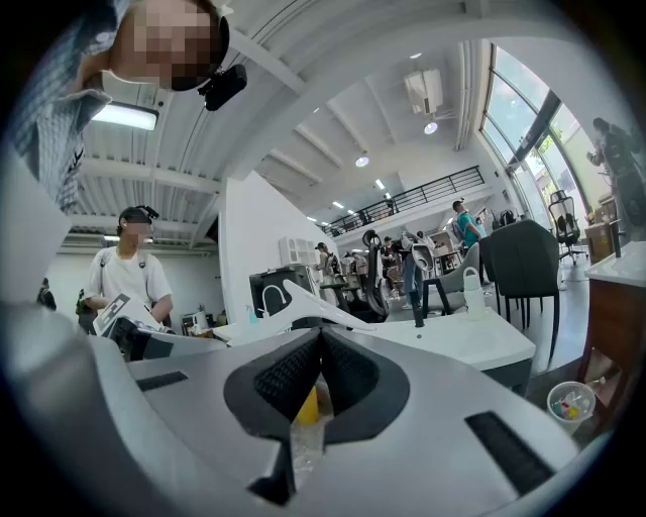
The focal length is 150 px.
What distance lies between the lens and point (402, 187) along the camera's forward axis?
5.593 meters

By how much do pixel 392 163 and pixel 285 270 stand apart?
20.710ft

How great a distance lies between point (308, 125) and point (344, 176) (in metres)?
2.692

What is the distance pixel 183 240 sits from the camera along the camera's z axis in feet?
10.924

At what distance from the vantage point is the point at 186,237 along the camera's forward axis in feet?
11.073

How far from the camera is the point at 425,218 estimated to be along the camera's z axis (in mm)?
5007

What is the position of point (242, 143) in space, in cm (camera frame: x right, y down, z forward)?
(-100.8, -139.9, 152.1)

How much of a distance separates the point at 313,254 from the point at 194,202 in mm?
2991

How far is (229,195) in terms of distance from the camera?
1.729 meters

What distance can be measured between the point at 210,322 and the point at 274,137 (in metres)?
2.864

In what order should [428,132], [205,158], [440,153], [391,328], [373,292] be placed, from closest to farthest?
1. [391,328]
2. [373,292]
3. [205,158]
4. [428,132]
5. [440,153]

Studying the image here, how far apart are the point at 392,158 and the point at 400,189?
135.0cm

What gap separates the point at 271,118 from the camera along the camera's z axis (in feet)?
4.021

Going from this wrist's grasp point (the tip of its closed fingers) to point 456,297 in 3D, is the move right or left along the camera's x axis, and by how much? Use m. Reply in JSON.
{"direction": "right", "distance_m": 0.883}

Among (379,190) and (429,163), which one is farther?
(379,190)

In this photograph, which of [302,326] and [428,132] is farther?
[428,132]

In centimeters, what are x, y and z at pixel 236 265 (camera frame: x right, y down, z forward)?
(-100.7, 10.7, 162.9)

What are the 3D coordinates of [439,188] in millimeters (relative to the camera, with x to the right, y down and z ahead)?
(4261, -2481, 4538)

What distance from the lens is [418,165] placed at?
192.35 inches

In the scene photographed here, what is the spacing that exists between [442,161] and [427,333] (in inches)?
266.81

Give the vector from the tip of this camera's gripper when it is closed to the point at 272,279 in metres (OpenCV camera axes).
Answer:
(-0.635, 0.239, 1.728)

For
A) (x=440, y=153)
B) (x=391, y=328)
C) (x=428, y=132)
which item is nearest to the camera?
(x=391, y=328)

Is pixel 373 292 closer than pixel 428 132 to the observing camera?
Yes

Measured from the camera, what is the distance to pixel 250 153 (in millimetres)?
1521

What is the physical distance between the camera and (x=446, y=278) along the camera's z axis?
790 mm

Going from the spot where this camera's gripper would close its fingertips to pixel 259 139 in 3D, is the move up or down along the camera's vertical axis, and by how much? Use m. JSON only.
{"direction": "up", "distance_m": 1.324}

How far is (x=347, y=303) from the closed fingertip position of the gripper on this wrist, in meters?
1.308
